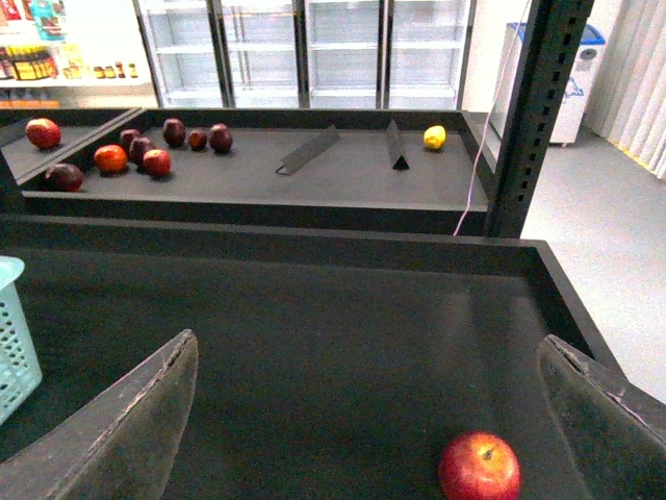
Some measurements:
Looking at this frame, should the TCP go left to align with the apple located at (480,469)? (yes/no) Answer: no
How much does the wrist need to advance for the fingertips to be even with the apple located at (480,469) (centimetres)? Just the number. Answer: 17.4
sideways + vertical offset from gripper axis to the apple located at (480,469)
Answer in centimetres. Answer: right: 13.9, down: 32.2
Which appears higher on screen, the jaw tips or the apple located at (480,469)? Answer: the jaw tips
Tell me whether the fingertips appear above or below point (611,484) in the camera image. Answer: above
